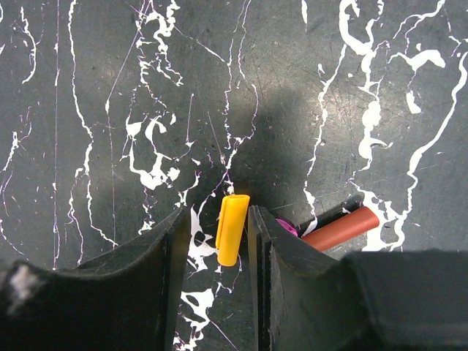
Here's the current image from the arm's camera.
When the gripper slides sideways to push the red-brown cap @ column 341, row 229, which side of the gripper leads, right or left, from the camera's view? right
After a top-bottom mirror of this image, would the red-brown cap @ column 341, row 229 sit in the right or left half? right
